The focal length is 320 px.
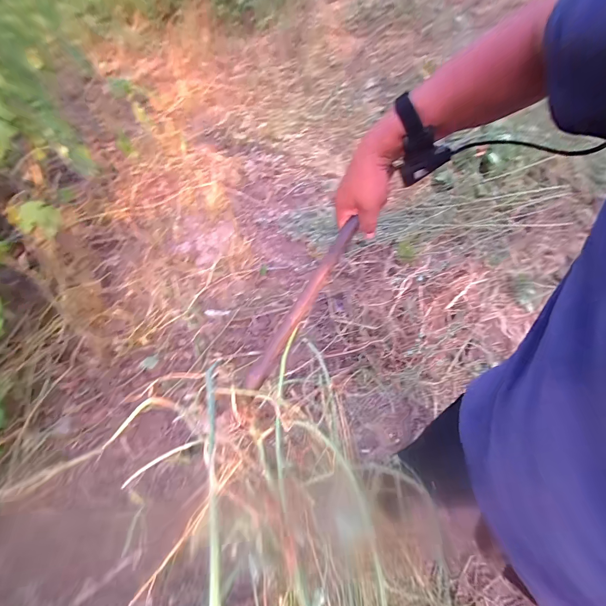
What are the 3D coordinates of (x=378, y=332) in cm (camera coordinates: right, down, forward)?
(30.2, 11.7, 126.9)

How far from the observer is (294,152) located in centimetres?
190.7

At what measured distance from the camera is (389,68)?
7.188ft

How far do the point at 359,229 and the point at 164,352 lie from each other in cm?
114.3

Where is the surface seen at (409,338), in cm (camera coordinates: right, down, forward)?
(40.5, 13.5, 121.2)

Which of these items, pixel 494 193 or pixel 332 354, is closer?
pixel 332 354

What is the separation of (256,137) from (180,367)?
1.523 m

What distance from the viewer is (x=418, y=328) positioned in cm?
123.5

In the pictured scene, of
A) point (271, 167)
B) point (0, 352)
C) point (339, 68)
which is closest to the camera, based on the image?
point (0, 352)

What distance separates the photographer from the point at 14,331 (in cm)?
133.7

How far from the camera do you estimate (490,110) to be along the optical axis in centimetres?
37.5

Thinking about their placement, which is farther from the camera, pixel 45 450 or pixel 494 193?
pixel 494 193

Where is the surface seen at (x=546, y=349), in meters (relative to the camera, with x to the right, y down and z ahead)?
(0.184, 0.036, 0.241)

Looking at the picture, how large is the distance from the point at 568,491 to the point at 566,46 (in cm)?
35.8

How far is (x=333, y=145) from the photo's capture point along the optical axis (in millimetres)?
1903

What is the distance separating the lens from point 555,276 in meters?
1.355

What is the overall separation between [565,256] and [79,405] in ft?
6.903

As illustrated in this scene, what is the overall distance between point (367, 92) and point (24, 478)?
103.88 inches

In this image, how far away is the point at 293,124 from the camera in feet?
6.728

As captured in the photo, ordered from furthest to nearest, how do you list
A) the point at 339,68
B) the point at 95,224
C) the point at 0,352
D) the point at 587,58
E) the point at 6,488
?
the point at 339,68
the point at 95,224
the point at 0,352
the point at 6,488
the point at 587,58

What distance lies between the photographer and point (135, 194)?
183.2 cm

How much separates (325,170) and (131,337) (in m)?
1.320

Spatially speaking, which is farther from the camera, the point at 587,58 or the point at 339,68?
the point at 339,68
